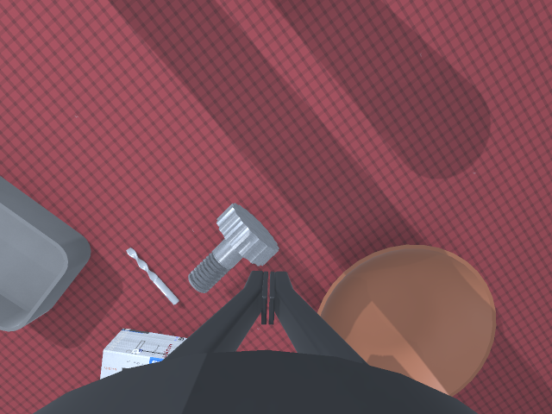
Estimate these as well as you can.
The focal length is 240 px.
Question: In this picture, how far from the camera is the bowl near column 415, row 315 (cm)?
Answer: Around 21.5 cm

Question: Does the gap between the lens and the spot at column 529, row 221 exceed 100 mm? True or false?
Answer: True

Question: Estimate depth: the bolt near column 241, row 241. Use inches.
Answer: Around 6.1 in

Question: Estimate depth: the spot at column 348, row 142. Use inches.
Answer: Around 7.7 in

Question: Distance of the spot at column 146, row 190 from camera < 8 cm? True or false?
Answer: False

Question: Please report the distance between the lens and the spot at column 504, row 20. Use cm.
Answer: Around 18.5 cm

